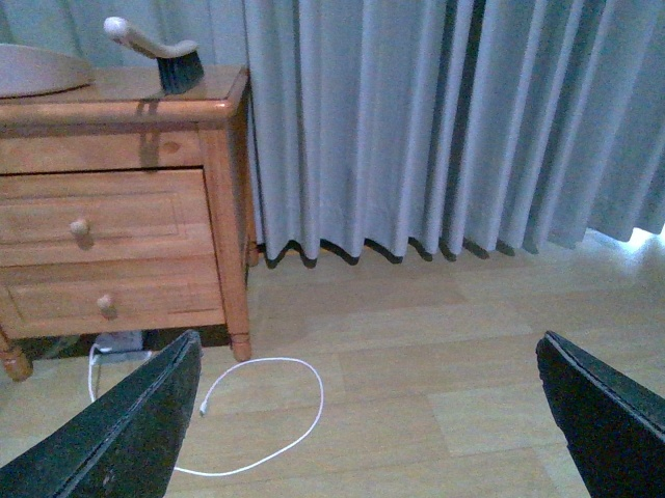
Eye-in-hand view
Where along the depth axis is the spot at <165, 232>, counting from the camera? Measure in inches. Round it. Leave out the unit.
26
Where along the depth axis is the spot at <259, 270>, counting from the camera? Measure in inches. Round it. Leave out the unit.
46
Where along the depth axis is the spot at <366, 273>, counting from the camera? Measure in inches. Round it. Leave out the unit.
45
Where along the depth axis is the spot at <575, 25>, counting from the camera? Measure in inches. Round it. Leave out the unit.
34
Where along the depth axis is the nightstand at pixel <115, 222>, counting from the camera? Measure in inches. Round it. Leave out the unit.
25
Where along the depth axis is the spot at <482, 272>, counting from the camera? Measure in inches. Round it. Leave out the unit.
45
